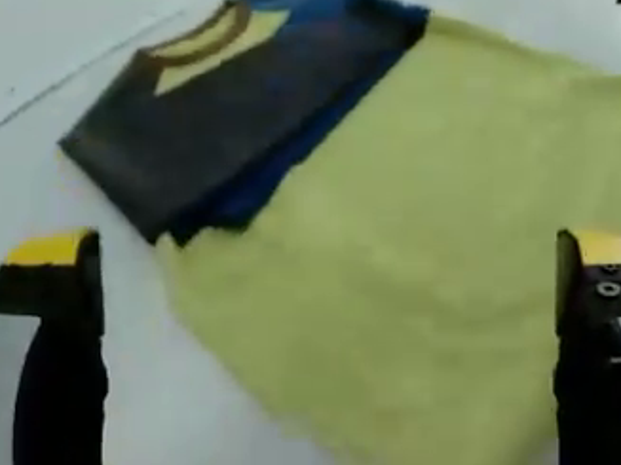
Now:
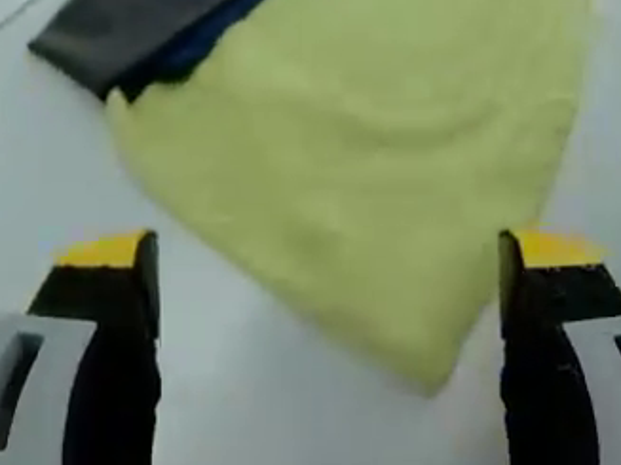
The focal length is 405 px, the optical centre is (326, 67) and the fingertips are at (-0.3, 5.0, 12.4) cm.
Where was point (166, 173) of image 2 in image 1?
[227, 339]
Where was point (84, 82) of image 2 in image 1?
[127, 214]
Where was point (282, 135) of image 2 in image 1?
[351, 311]
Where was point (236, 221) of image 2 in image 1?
[303, 394]
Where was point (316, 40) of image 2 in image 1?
[384, 199]
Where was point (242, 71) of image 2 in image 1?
[304, 226]
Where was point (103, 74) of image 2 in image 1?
[151, 213]
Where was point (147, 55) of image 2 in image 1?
[201, 196]
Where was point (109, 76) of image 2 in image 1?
[157, 218]
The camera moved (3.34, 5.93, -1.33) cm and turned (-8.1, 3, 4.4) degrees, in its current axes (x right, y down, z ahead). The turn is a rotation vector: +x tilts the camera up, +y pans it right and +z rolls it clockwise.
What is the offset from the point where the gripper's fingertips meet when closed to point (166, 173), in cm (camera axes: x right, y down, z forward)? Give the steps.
Same point in image 1: (227, 339)
Lens distortion: too large to triangulate
Depth ≈ 19.3 cm
Right of the camera ≈ -8.3 cm
Down from the camera ≈ 5.5 cm
From the fingertips = (right, down, depth) - fingertips = (-8.3, 5.5, 19.3) - (-0.3, 5.0, 12.4) = (-8.0, 0.5, 6.9) cm
Is that point where the fingertips would close? no
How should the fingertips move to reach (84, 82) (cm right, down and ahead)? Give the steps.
Same point in image 1: (127, 214)
Lens distortion: too large to triangulate
Depth ≈ 24.0 cm
Right of the camera ≈ -16.4 cm
Down from the camera ≈ 1.1 cm
From the fingertips = (right, down, depth) - fingertips = (-16.4, 1.1, 24.0) - (-0.3, 5.0, 12.4) = (-16.1, -3.9, 11.6) cm
Is that point where the fingertips would close? no
